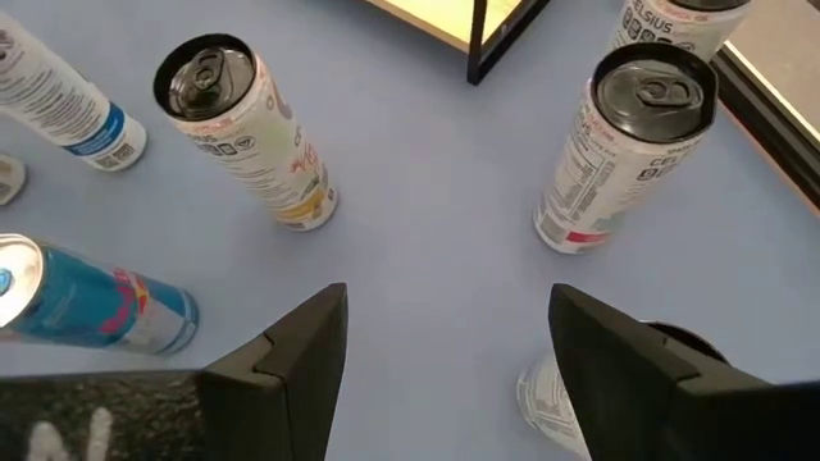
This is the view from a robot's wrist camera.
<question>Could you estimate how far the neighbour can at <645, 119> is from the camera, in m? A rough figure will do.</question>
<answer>Approximately 0.18 m.</answer>
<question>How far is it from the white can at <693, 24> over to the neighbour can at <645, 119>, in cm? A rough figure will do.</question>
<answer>My estimate is 7 cm.</answer>
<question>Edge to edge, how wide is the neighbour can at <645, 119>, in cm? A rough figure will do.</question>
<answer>Something like 5 cm.</answer>
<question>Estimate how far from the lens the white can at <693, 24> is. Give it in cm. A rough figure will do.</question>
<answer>Maybe 20 cm.</answer>
